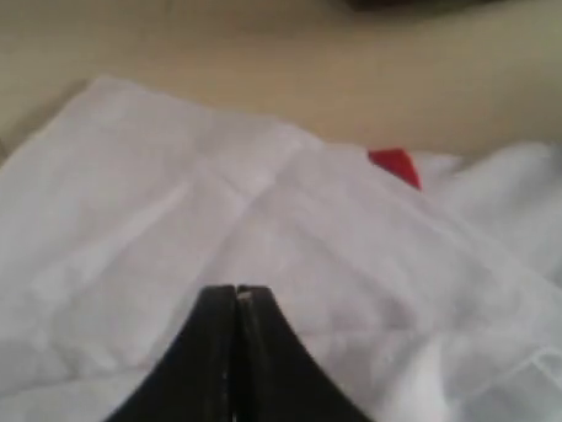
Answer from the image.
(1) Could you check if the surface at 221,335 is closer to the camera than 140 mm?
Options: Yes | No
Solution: Yes
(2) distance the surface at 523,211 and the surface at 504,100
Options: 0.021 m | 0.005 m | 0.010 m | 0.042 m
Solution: 0.042 m
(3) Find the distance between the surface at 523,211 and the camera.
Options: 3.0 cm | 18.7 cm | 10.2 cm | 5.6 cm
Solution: 18.7 cm
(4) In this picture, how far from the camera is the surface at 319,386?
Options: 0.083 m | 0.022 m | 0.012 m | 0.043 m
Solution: 0.083 m
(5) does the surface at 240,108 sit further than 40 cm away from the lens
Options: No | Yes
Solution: No
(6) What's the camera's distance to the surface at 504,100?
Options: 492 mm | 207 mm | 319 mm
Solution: 207 mm
